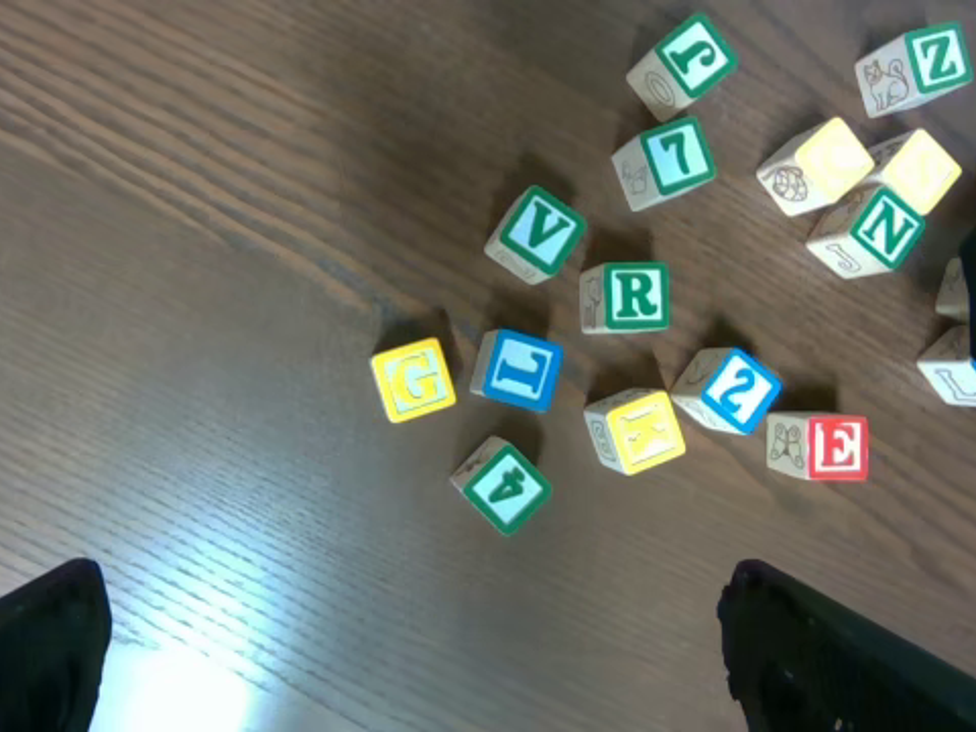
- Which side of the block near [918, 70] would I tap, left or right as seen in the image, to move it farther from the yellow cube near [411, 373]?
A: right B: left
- B: left
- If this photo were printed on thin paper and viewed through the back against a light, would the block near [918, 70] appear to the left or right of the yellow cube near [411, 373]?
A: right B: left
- B: left
